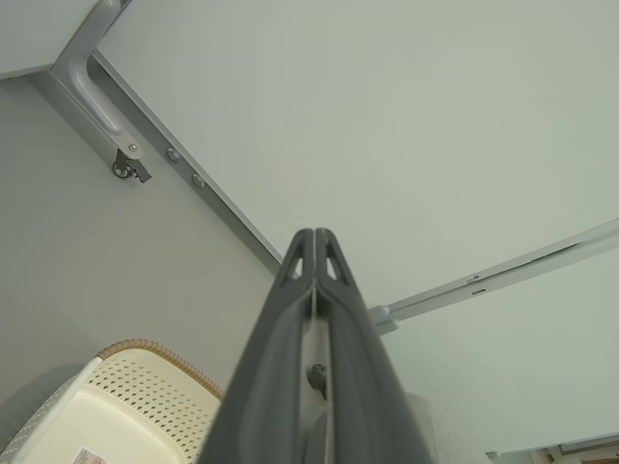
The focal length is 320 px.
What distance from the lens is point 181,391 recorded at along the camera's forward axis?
18.18 inches

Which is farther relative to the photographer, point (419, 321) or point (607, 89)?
point (419, 321)

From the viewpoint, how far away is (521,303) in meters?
0.872

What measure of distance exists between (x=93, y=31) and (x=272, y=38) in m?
0.298

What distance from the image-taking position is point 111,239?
1.905ft

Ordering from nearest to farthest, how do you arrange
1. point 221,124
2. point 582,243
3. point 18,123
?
point 18,123, point 221,124, point 582,243

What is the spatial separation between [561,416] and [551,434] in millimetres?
129

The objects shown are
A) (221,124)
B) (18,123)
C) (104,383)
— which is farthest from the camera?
(221,124)

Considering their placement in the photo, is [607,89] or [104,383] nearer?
[104,383]

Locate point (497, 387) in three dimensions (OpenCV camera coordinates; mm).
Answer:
(631, 522, 1081)

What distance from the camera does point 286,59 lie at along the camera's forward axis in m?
0.599

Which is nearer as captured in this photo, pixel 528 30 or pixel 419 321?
pixel 528 30

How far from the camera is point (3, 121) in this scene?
1.646 feet

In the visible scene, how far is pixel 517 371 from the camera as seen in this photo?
102.7 centimetres

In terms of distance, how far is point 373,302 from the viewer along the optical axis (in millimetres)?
935

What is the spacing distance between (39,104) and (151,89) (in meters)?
0.205

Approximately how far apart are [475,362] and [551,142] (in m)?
0.715

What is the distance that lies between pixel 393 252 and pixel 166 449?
0.620 meters

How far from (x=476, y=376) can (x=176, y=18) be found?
1286 mm

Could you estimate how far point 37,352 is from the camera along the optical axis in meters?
0.426

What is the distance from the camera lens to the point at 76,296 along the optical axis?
495 millimetres

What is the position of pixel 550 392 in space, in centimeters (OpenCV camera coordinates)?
(80.6, 53.7, 106.5)

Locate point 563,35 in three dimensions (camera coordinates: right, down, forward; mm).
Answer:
(432, -334, 520)
